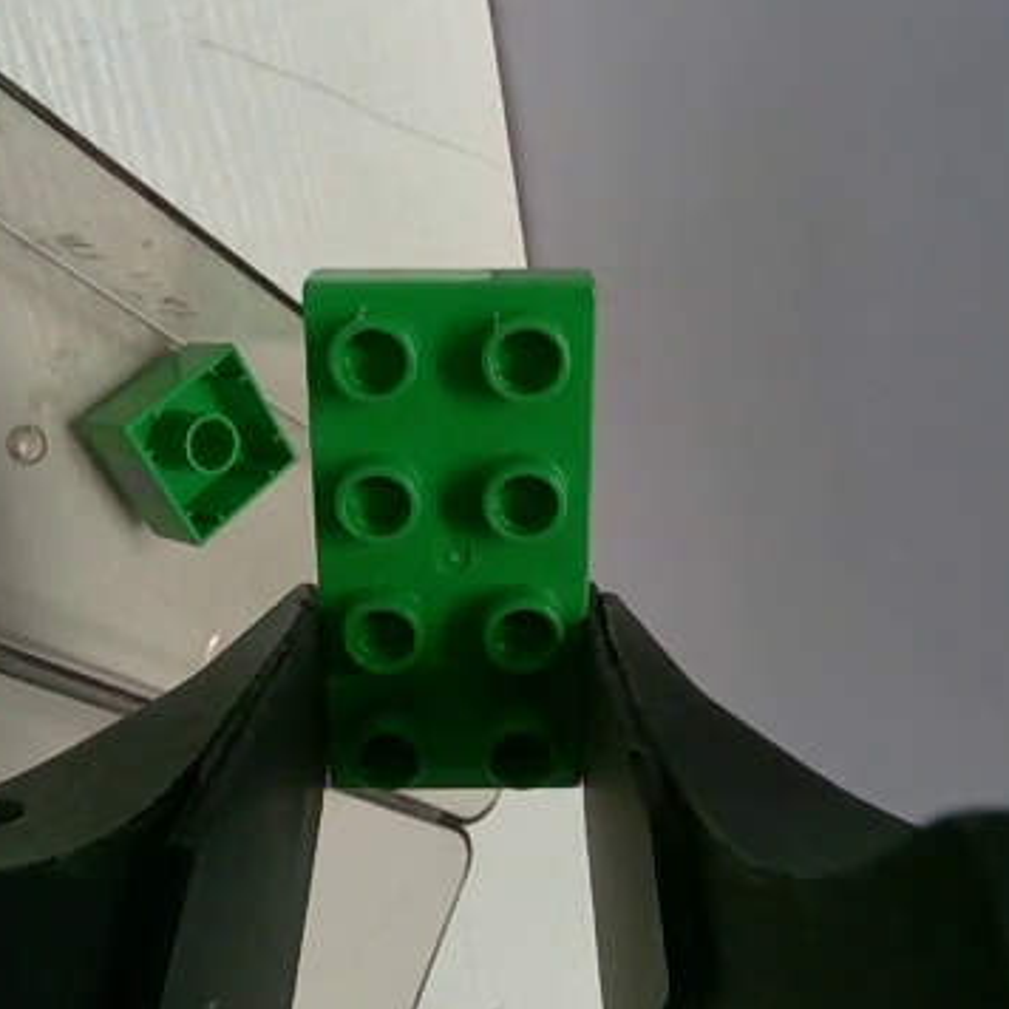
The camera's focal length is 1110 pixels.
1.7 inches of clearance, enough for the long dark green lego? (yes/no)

Yes

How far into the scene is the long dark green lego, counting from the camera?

5.0 inches

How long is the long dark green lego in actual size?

2.5 inches

